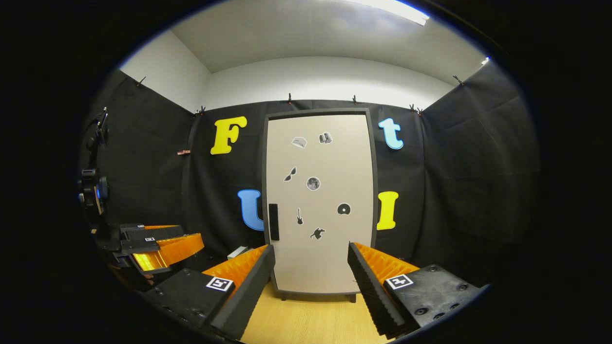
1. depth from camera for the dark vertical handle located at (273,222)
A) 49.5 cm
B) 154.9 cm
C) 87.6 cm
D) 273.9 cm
A) 49.5 cm
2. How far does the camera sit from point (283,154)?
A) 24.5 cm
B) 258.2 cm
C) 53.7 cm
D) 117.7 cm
C) 53.7 cm
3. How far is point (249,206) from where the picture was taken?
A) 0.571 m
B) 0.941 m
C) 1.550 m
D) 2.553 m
B) 0.941 m
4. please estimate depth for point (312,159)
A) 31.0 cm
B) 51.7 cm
B) 51.7 cm
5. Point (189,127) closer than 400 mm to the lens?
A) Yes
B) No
B) No
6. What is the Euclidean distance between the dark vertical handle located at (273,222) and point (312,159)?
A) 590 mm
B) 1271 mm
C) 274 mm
C) 274 mm
